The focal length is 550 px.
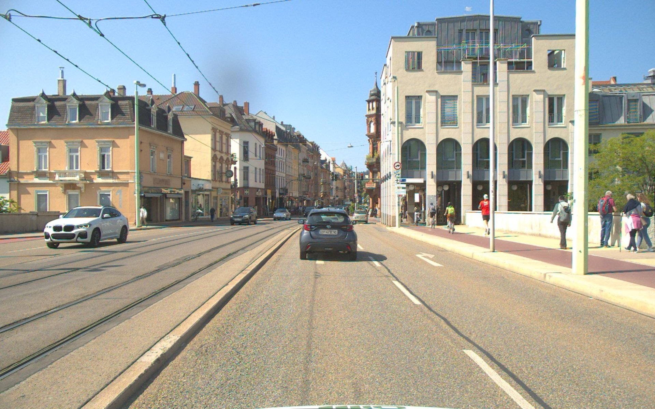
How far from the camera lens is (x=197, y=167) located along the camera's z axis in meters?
66.0

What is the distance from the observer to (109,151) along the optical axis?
155 ft

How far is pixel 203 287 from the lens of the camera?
396 inches

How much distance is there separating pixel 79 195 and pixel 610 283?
45.4 metres

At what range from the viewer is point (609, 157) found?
37163 millimetres

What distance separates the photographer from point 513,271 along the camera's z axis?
13895mm

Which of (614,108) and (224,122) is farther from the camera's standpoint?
(224,122)

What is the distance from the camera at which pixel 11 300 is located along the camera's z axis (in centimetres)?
889

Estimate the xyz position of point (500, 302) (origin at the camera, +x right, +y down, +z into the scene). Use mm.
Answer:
(2823, 1626, 9277)

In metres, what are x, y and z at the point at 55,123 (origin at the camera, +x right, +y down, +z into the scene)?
(-23.70, -6.35, 47.09)

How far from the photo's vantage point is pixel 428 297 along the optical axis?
976 centimetres

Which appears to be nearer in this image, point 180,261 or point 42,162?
point 180,261

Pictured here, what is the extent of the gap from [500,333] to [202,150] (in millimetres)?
62060

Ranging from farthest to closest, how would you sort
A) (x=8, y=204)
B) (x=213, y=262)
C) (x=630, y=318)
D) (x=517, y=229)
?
(x=8, y=204)
(x=517, y=229)
(x=213, y=262)
(x=630, y=318)

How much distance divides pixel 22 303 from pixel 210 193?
58.3 metres

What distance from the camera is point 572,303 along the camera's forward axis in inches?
365

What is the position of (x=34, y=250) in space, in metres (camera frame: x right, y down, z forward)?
(-11.82, 1.84, 21.81)

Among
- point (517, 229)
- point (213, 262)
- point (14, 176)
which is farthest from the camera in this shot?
point (14, 176)

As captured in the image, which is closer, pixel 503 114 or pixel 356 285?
pixel 356 285

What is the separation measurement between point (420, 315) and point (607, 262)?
308 inches

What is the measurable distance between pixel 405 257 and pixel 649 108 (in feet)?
122

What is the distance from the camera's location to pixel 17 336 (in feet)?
20.8

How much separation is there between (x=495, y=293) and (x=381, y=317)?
11.0 feet
